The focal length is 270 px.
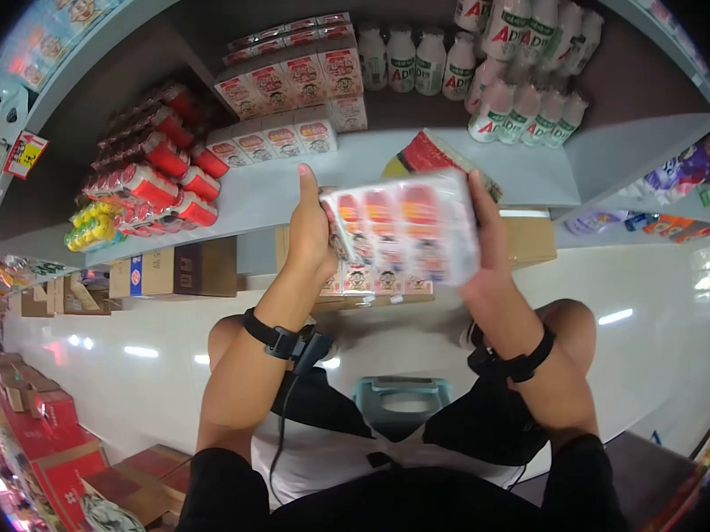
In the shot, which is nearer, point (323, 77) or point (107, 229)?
point (323, 77)

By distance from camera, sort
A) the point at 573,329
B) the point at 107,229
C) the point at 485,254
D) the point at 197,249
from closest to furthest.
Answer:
1. the point at 485,254
2. the point at 573,329
3. the point at 107,229
4. the point at 197,249

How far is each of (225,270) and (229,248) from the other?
8.7cm

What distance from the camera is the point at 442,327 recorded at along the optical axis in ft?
2.781

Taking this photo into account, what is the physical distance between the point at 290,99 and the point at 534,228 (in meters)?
0.526

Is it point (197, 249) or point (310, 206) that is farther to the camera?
point (197, 249)

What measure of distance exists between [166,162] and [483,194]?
1.364ft

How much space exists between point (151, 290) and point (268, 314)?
490 mm

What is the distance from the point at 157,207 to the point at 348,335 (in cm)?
71.8

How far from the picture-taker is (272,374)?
0.306 meters

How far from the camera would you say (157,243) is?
0.456 m

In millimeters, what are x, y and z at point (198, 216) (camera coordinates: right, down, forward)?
(-257, -84, 392)

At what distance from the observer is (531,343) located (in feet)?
0.813

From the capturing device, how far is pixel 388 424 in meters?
0.622

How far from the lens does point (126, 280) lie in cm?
56.6

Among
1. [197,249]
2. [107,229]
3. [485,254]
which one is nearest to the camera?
[485,254]

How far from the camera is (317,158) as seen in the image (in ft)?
1.413

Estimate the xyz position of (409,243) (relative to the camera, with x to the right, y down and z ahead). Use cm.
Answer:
(4.7, -1.9, 23.3)

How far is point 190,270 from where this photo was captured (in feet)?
2.011

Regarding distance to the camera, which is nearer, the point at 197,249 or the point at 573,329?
the point at 573,329

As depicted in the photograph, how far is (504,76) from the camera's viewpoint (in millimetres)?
271

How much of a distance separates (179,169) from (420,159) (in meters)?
0.341

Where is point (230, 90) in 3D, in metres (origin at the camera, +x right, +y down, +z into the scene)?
(-0.170, -0.247, 0.293)
